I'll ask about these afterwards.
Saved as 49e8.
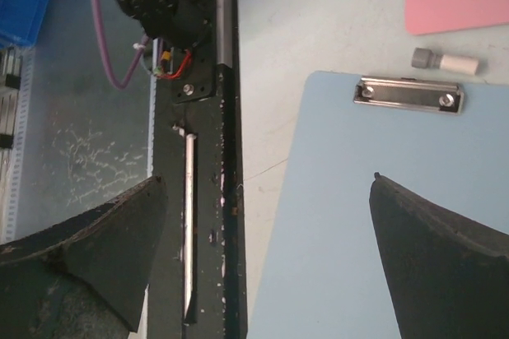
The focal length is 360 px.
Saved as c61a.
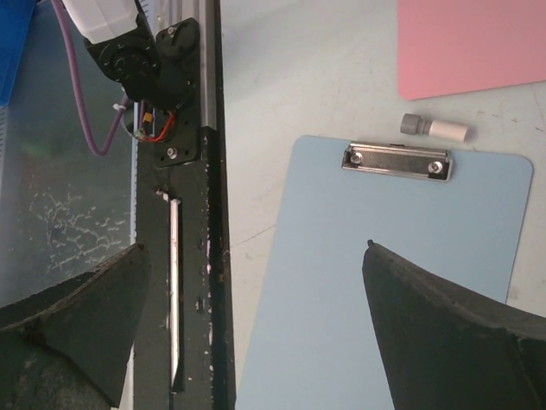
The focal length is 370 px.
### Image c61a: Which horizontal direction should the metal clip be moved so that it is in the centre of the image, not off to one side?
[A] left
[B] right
A

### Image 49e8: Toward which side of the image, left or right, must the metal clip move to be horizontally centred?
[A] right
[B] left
B

